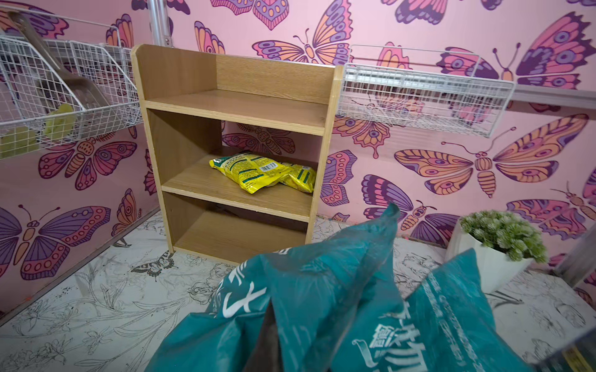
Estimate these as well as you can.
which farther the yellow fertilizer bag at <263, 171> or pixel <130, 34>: Pixel <130, 34>.
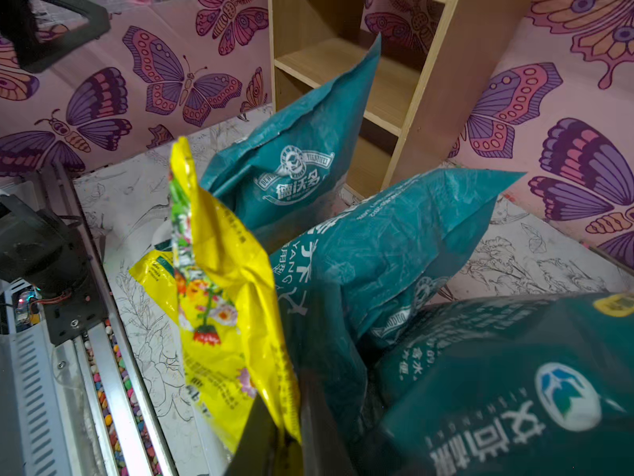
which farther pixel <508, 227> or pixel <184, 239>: Pixel <508, 227>.
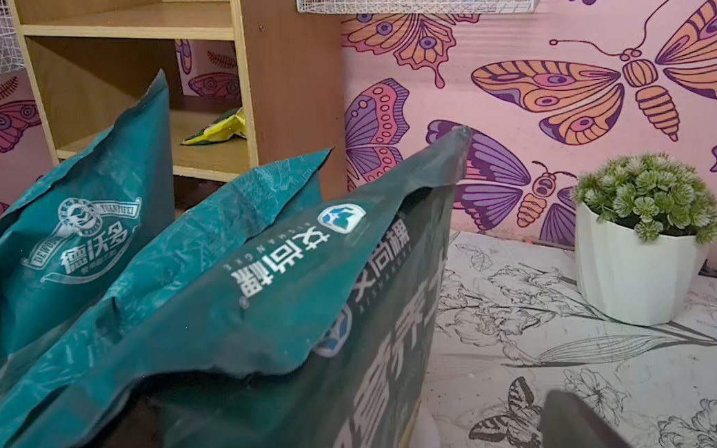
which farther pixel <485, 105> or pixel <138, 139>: Pixel <485, 105>.
